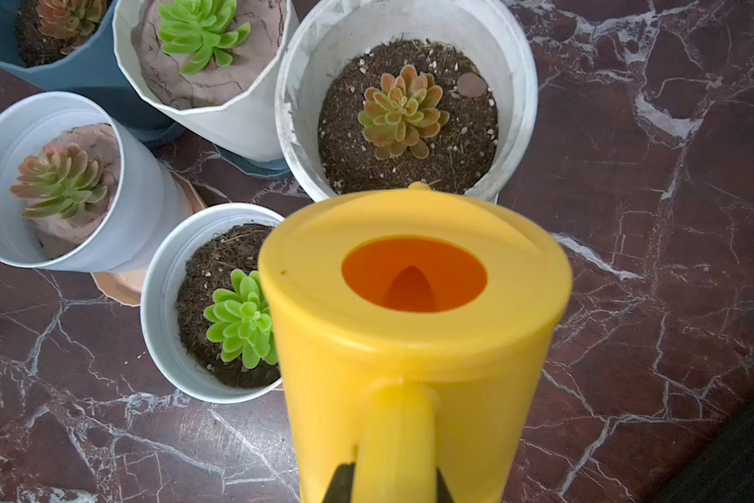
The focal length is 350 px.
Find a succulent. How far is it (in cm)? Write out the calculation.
Pixel: (401, 110)
Opposite edges: (359, 113), (439, 109)
Span in the image = sqrt((439 - 359)^2 + (113 - 109)^2) = 80 px
Real span: about 5.9 cm
Depth = focal length * real span / span in the image = 350 * 5.9 / 80 = 25.8 cm
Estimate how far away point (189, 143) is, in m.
0.39
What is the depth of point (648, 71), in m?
0.36
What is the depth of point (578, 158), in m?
0.35
